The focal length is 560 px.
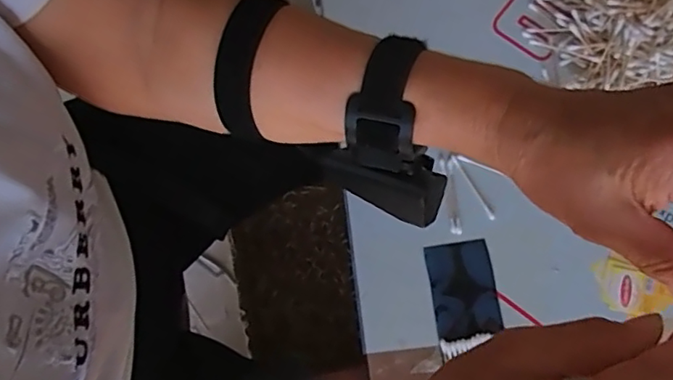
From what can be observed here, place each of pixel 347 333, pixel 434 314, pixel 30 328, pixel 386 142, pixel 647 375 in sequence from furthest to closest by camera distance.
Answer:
pixel 347 333 > pixel 434 314 > pixel 386 142 > pixel 30 328 > pixel 647 375

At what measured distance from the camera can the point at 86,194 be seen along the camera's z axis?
279 millimetres

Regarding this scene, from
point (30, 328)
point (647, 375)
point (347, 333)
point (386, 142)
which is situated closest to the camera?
point (647, 375)

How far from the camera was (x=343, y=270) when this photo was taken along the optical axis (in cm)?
94.2

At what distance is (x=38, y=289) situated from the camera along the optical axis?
242mm

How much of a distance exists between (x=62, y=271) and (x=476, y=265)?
368 mm

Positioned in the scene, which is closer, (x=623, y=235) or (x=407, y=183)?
(x=623, y=235)

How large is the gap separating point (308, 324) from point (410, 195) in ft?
2.074

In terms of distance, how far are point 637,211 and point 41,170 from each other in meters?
0.253

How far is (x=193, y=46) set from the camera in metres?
0.290

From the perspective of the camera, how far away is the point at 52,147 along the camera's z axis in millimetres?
260

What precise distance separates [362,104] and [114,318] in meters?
0.216

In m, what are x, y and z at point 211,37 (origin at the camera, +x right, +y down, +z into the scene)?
(-0.064, -0.078, 0.289)

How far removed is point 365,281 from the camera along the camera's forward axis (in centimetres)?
51.4

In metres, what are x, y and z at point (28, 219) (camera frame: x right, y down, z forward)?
(-0.128, 0.012, 0.233)

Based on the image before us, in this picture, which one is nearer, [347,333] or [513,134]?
[513,134]

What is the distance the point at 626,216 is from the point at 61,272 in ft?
0.805

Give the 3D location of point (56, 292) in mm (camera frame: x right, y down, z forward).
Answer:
(-124, 45, 250)

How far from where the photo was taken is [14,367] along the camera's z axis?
21.7 centimetres

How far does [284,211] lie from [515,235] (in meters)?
0.517

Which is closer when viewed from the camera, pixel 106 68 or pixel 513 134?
pixel 513 134

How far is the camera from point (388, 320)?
1.640 feet

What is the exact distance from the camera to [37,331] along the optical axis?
233 millimetres
